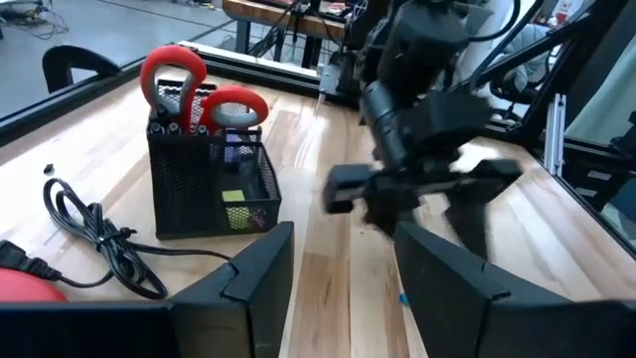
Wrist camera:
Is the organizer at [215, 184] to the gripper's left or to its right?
left

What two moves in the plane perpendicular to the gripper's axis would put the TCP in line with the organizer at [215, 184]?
94 mm to the left, 34 mm down

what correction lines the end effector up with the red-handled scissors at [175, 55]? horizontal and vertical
95 mm to the left, 61 mm up

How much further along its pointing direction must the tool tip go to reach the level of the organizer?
143 mm

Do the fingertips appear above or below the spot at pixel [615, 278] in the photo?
above

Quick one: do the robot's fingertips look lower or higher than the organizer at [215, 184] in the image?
lower

